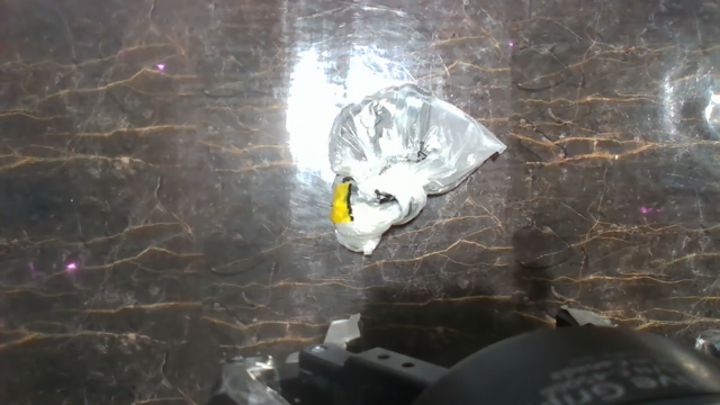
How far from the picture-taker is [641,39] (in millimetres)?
420

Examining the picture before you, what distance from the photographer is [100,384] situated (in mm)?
429

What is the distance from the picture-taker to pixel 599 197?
1.389 ft

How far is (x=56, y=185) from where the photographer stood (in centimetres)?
42.4

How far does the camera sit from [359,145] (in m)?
0.386

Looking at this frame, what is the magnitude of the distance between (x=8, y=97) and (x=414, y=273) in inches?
14.46

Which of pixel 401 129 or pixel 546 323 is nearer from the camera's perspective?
pixel 401 129

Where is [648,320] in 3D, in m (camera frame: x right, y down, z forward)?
(0.234, 0.095, 0.425)

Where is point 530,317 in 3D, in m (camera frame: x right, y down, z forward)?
(0.136, 0.093, 0.426)

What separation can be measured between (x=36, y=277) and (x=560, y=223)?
439 millimetres

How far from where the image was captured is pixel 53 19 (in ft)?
1.379

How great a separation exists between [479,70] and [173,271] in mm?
304

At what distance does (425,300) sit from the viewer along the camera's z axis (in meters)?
0.425

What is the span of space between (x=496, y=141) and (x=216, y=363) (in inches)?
11.53

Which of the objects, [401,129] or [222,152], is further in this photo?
[222,152]

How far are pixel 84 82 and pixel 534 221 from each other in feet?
1.277

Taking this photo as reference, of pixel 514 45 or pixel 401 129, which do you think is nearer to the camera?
pixel 401 129

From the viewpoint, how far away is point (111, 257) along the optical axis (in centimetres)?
42.6

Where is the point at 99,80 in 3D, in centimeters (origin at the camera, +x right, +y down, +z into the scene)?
(-22.1, -10.4, 42.2)

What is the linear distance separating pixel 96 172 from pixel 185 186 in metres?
0.074

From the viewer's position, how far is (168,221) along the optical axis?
42.6cm
